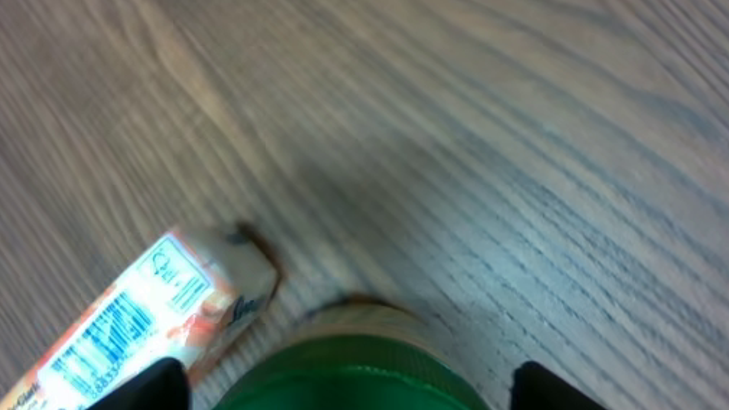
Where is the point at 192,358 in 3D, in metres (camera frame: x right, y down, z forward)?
(-0.042, 0.038, 0.113)

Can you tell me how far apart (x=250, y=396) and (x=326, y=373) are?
0.012 m

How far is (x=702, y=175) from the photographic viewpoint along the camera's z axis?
157mm

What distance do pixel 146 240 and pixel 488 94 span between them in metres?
0.129

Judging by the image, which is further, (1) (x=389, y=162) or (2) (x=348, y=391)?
(1) (x=389, y=162)

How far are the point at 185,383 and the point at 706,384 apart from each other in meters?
0.157

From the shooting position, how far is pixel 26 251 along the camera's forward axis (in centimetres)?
16.3

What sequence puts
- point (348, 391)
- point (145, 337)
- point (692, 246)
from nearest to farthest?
point (348, 391) → point (145, 337) → point (692, 246)

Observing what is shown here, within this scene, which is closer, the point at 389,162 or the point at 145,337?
the point at 145,337

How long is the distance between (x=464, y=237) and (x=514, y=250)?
0.017 metres

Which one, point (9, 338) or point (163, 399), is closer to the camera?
point (163, 399)

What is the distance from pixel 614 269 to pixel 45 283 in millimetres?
195

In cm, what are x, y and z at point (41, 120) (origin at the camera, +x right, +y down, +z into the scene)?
(-11.9, -3.1, 16.8)

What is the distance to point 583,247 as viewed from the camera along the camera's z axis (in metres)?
0.156

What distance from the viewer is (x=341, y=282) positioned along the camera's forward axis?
0.158m

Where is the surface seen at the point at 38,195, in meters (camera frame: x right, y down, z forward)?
(-0.118, -0.003, 0.165)

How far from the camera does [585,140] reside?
160mm

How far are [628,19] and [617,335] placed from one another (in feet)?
0.352

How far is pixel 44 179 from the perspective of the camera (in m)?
0.166

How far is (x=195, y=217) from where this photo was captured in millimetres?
162

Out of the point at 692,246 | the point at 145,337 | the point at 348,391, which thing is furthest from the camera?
the point at 692,246

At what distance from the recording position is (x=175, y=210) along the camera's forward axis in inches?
6.41

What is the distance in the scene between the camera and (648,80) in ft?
0.528
